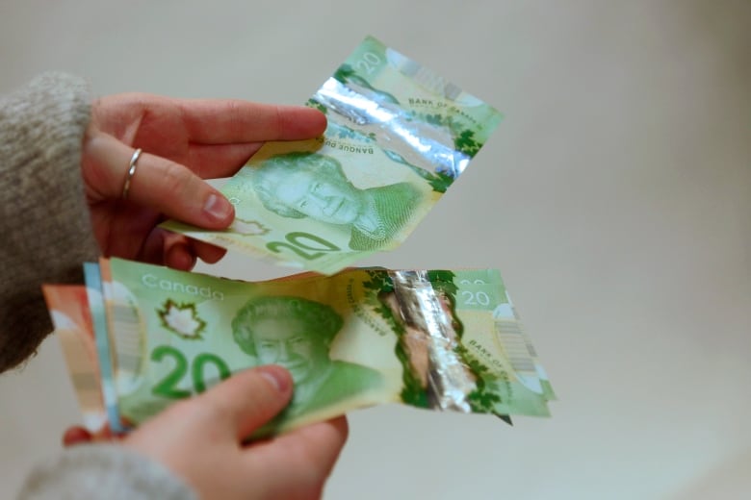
Q: Would you say the silver ring at 130,173 is behind the spot at 360,171, depth-wise, from the camera's view? Yes or no?
A: No
Q: Given 30cm, is the spot at 732,316 nearer the camera than that? Yes or no?
A: No
Q: Estimate the camera's range to the spot at 299,120.
A: 43.6cm
Q: What is the distance between the spot at 101,287 and the silver ring at 130,173, measured point to point?
A: 5.0cm
Q: Work out how far the spot at 732,316 is from the spot at 360,171.
A: 21.9cm
Q: Say whether the spot at 101,287 is located less than 79cm from the camera that shot this. Yes or no?
A: Yes
